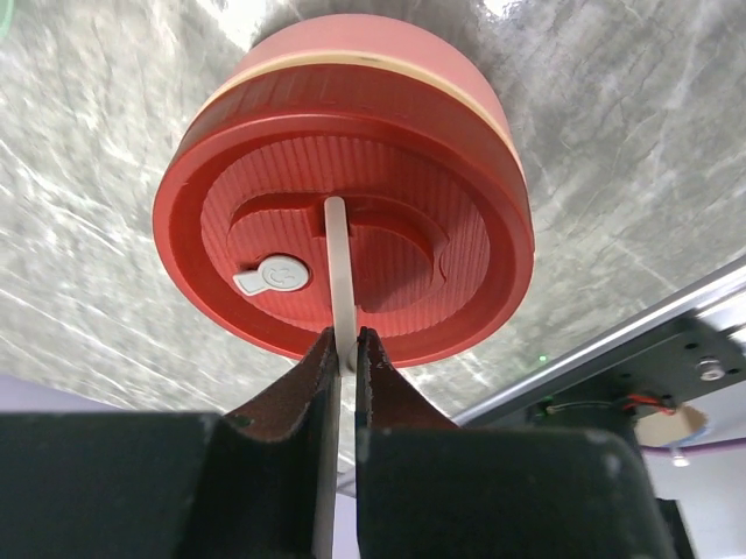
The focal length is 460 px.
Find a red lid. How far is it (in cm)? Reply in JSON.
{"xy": [428, 181], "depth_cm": 11.9}
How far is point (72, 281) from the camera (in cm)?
26.5
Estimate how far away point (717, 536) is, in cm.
51.6
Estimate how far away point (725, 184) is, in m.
0.18
